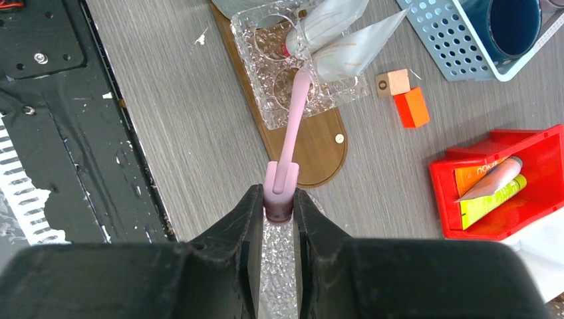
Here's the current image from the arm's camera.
Measured from the camera, the surface at (30,45) is 28 cm away.
The distance between the lens and the surface at (373,72) is 39 cm.
From where the picture was taken, the surface at (147,177) is about 33 cm away.
